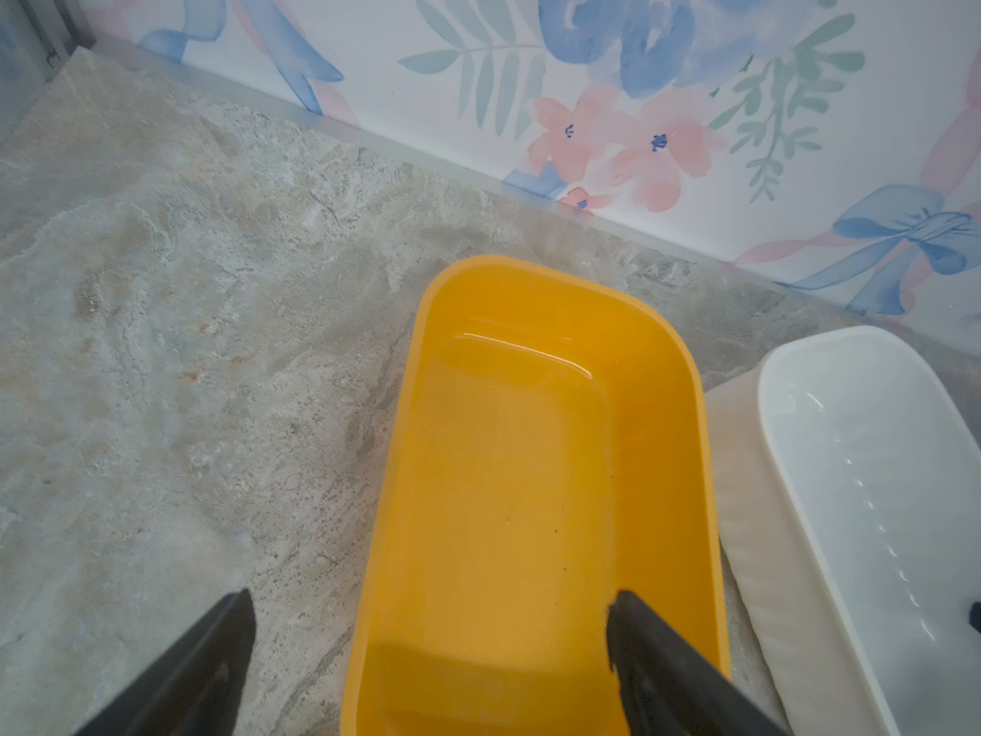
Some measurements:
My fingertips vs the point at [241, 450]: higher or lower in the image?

The fingertips are lower in the image.

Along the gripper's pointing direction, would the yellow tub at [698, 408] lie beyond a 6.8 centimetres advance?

Yep.

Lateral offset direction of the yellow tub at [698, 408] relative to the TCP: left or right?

My answer: right.

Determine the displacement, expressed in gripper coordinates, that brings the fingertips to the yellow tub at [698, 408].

Shift 14.9 centimetres right, 2.7 centimetres down and 13.1 centimetres forward.

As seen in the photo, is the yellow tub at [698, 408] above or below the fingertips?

In the photo, the yellow tub at [698, 408] is above the fingertips.

